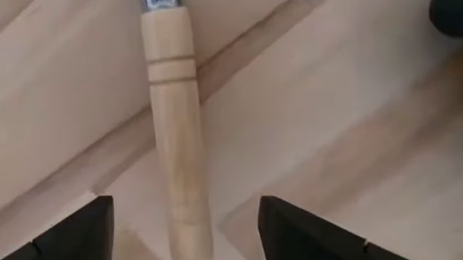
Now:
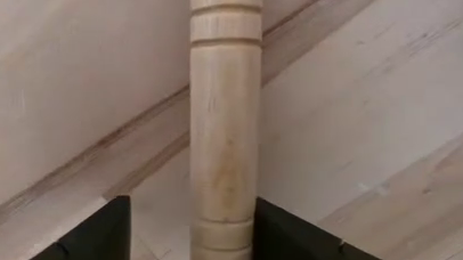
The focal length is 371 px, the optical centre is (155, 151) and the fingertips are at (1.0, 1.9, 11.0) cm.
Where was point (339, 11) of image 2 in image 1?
[249, 51]
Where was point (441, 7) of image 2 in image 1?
[327, 42]
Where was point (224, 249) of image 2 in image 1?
[188, 222]
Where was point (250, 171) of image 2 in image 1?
[199, 169]
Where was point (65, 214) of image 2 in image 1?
[63, 204]
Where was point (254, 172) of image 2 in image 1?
[202, 169]
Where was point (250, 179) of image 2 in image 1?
[199, 174]
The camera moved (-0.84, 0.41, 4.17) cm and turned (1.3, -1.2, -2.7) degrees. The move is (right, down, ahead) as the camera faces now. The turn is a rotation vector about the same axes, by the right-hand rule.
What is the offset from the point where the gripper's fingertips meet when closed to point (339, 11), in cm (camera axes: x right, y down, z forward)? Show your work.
In image 1: (249, 51)
Lens distortion: small
With the camera's turn undone = (249, 51) rotated by (-1.3, 1.2, 2.7) degrees = (261, 64)
Disparity in x = 261 − 339 = -78 px
Pixels from centre = 261 − 155 = 106 px
Depth = (focal length × move right − pixels from centre × move ahead) ÷ disparity = (371 × (-0.84) − 106 × 4.17) ÷ (-78) = (-311.64 − 442.02) ÷ (-78) = -753.66 ÷ (-78) = 9.7 cm
Right of the camera = (x − centre x) × depth ÷ focal length = (339 − 155) × 9.7 ÷ 371 = 4.8 cm
Down from the camera = (y − centre y) × depth ÷ focal length = (11 − 151) × 9.7 ÷ 371 = -3.7 cm
Offset = (right, down, depth) − fingertips = (4.8, -3.7, 9.7) − (1.0, 1.9, 11.0) = (3.8, -5.6, -1.3) cm
Would the fingertips close on that exact spot? no
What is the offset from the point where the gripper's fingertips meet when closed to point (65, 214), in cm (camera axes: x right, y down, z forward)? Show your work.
In image 1: (63, 204)
Lens distortion: small
With the camera's turn undone = (63, 204) rotated by (-1.3, 1.2, 2.7) degrees = (68, 208)
Disparity in y = 208 − 214 = -6 px, too small to triangulate
Depth by eye ≈ 11.8 cm
Right of the camera = (x − centre x) × depth ÷ focal length = (65 − 155) × 11.8 ÷ 371 = -2.9 cm
Down from the camera = (y − centre y) × depth ÷ focal length = (214 − 151) × 11.8 ÷ 371 = 2.0 cm
Offset = (right, down, depth) − fingertips = (-2.9, 2.0, 11.8) − (1.0, 1.9, 11.0) = (-3.9, 0.1, 0.8) cm
Would the fingertips close on that exact spot? maybe
